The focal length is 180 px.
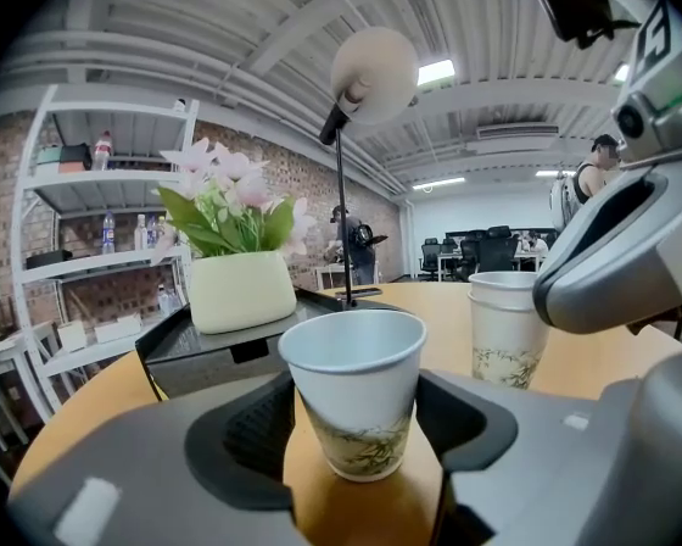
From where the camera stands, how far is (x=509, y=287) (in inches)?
3.58

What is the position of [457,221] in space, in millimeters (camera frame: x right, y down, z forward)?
(3107, -1435, 4332)

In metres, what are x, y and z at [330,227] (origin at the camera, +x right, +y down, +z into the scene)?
(-0.163, -0.707, 2.800)

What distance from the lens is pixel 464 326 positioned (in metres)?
0.26

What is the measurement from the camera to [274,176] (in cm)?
197.8

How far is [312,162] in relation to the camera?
8.099ft

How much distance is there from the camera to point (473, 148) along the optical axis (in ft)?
7.63

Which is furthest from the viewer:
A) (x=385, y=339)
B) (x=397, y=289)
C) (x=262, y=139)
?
(x=262, y=139)

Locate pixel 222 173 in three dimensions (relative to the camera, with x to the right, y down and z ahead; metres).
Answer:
(-0.110, -0.092, 0.144)

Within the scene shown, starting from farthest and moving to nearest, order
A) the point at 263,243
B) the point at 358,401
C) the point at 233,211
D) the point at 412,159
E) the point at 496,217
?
1. the point at 496,217
2. the point at 412,159
3. the point at 263,243
4. the point at 233,211
5. the point at 358,401

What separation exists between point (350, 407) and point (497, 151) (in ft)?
14.15

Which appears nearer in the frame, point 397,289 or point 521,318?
point 521,318

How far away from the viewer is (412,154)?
10.435 feet

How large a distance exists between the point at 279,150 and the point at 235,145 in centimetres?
59.0

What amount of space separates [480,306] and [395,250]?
517.5cm

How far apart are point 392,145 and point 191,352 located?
12.856 feet

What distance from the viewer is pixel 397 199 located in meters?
4.74

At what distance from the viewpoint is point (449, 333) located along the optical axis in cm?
24.2

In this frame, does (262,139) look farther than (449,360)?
Yes

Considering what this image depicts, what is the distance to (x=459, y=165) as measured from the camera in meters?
3.51

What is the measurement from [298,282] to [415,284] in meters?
1.78

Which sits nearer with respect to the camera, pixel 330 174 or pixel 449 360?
pixel 449 360

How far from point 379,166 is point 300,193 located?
68.38 inches
